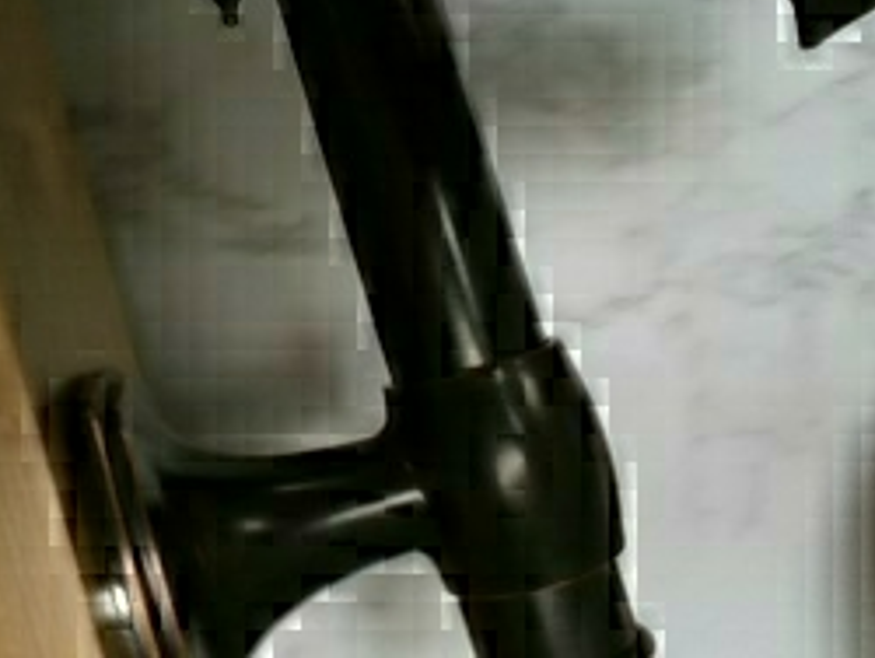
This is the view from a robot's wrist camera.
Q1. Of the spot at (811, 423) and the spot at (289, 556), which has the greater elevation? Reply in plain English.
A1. The one that's higher is the spot at (289, 556).

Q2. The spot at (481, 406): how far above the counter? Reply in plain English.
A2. Relative to the counter, the height of the spot at (481, 406) is 89 mm.

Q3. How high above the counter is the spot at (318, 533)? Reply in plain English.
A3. Measured up from the counter, the spot at (318, 533) is at 84 mm.

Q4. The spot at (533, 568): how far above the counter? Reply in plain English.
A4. Measured up from the counter, the spot at (533, 568) is at 88 mm.

